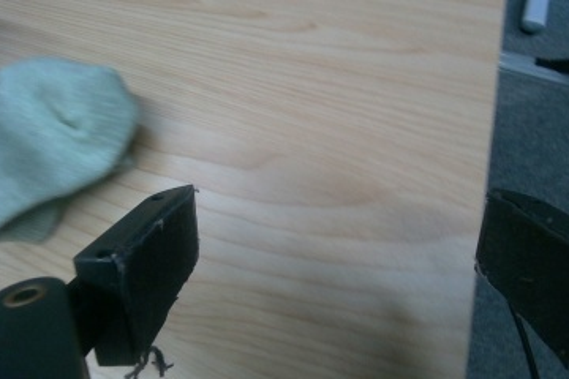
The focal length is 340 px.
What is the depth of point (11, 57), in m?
0.191
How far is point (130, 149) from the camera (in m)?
0.160
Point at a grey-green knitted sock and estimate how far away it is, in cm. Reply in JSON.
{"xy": [52, 109], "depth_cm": 14.0}
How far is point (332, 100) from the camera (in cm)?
17.8
